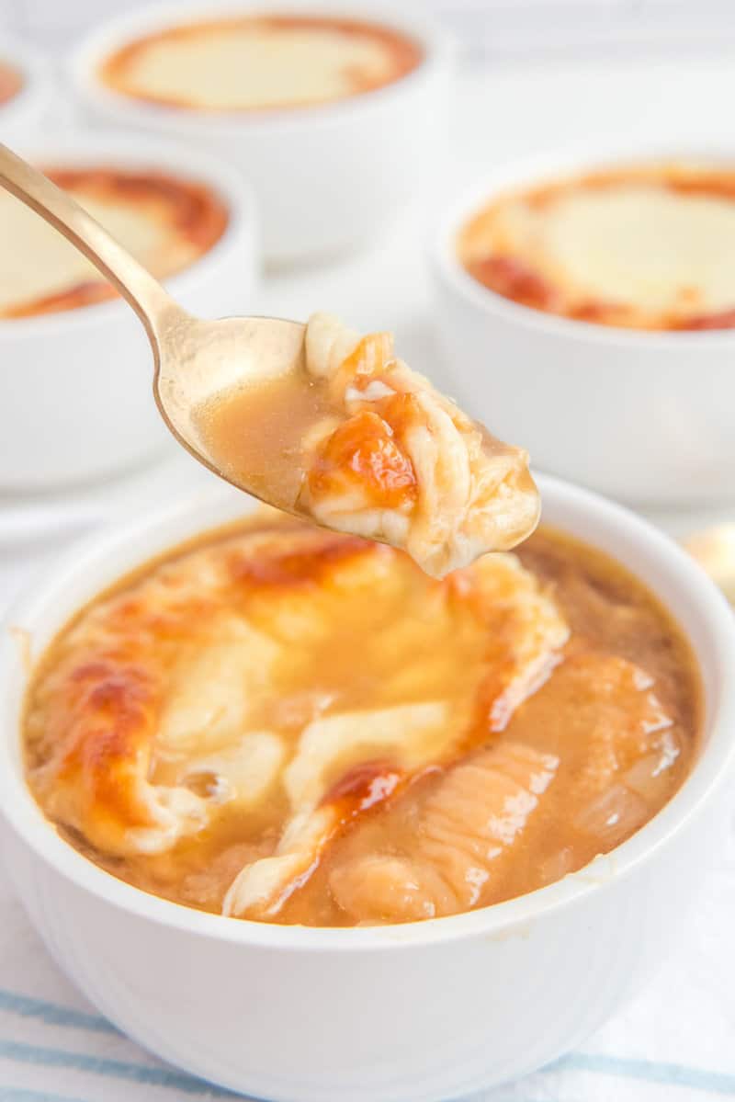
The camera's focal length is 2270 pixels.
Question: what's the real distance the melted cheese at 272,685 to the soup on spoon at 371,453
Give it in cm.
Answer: The soup on spoon at 371,453 lies at a distance from the melted cheese at 272,685 of about 4.7 centimetres.

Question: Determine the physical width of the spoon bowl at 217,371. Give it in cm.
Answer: The spoon bowl at 217,371 measures 3.5 centimetres across.

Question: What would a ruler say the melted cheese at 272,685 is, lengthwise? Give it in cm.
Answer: Along its longest axis, the melted cheese at 272,685 measures 8.5 centimetres.

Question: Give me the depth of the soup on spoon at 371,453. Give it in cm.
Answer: The distance between the lens and the soup on spoon at 371,453 is 34.2 centimetres.

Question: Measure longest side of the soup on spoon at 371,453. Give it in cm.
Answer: The maximum extent of the soup on spoon at 371,453 is roughly 5.2 centimetres.

